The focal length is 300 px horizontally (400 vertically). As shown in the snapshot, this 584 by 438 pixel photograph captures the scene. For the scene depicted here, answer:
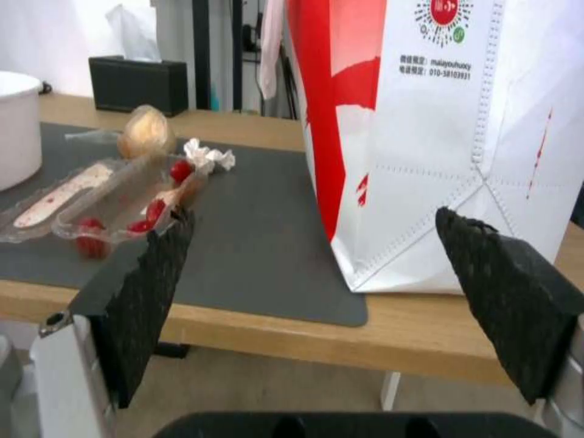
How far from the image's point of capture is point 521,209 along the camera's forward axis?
0.261 m

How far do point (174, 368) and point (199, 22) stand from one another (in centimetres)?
95.8

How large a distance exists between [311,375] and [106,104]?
101.0 cm

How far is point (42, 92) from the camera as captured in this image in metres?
0.847

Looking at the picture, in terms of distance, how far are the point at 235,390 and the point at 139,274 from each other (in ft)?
3.779

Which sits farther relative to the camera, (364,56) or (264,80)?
(264,80)

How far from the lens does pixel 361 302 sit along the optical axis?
28.5 cm

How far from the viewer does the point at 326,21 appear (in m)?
0.268

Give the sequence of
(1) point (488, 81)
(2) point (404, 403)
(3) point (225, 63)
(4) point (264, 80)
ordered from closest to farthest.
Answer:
(1) point (488, 81) < (4) point (264, 80) < (2) point (404, 403) < (3) point (225, 63)

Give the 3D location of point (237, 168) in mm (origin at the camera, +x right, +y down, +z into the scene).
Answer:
(-101, -69, 539)

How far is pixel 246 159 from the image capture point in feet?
1.891

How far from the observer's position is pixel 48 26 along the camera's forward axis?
2.728 ft

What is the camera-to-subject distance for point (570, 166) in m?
0.259

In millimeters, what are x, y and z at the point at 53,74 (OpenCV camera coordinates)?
(-715, -323, 873)

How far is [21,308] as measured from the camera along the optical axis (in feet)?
0.865

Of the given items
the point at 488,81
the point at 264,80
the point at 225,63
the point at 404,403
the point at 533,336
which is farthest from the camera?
the point at 225,63

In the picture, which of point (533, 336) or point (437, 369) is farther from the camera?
point (437, 369)

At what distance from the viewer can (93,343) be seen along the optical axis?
7.5cm

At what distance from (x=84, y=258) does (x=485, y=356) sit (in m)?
0.387

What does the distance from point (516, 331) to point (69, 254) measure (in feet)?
1.227

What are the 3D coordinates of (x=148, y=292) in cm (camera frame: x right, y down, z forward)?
(-4.7, 1.8, 9.5)

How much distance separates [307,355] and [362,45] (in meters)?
0.207

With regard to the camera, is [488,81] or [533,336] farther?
[488,81]
